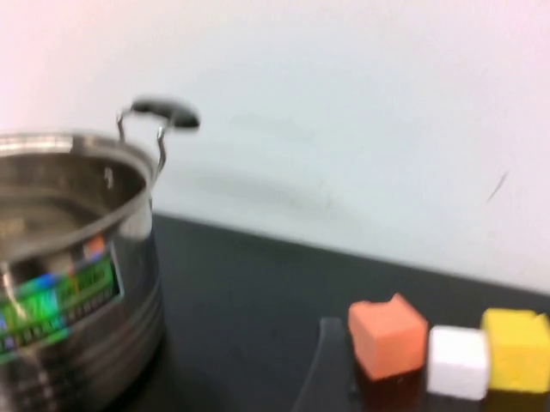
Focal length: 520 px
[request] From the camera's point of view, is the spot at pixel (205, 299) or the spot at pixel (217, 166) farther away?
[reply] the spot at pixel (217, 166)
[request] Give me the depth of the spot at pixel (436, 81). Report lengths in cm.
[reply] ~40 cm
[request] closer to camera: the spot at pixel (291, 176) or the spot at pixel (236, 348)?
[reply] the spot at pixel (236, 348)
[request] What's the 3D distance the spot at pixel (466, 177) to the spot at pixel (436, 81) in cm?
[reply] ~8 cm
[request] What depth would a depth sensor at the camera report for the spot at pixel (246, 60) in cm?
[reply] ~47 cm
